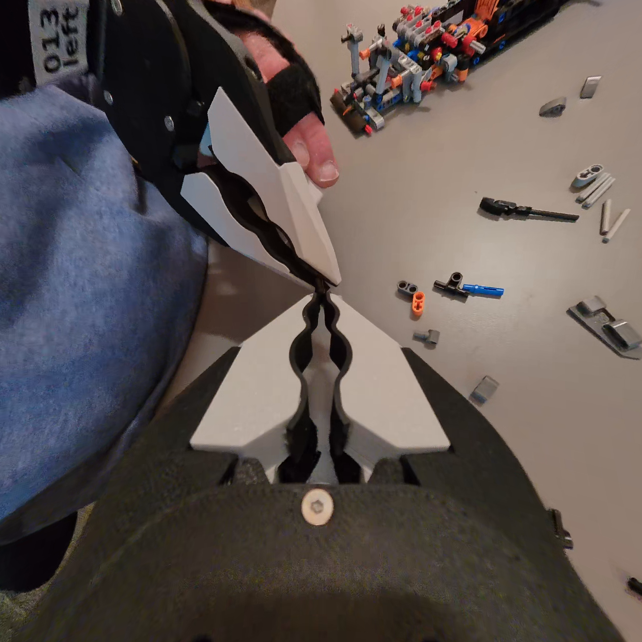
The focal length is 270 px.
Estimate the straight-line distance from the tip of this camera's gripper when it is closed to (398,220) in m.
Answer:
0.118

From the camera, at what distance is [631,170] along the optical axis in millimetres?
178

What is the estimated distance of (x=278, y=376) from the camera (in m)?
0.082

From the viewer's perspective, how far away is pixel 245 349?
3.64 inches

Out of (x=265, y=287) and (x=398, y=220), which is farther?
(x=265, y=287)

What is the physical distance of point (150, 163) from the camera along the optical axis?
6.00 inches

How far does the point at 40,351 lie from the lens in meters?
0.173

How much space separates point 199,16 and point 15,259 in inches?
7.02

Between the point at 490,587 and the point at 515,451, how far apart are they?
14.0 cm

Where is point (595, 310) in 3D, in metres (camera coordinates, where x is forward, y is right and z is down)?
(0.153, 0.155, -0.006)

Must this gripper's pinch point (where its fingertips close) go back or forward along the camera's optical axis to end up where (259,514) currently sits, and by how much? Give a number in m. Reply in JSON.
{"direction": "back", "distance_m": 0.104}

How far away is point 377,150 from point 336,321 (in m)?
0.226

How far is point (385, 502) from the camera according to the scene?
50 mm

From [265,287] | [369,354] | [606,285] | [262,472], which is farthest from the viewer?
[265,287]

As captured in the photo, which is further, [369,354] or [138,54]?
[138,54]

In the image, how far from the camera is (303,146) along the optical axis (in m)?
0.149

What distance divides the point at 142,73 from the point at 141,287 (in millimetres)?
142

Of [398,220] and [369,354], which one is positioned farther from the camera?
[398,220]

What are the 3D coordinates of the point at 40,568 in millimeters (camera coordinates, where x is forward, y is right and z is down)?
(232, -241, 213)

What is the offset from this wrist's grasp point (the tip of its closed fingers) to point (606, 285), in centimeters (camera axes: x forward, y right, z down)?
(0.9, 17.1, -0.7)

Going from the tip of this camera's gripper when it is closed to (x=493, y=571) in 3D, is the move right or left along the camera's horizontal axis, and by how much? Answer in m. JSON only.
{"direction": "right", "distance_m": 0.026}

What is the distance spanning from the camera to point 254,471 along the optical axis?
0.058m

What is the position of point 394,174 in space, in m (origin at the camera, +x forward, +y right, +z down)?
(0.241, 0.065, -0.131)

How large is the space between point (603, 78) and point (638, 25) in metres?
0.057

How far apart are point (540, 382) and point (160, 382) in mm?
281

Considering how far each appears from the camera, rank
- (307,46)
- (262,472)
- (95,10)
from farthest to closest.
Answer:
(307,46) → (95,10) → (262,472)

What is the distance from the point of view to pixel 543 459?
0.474 feet
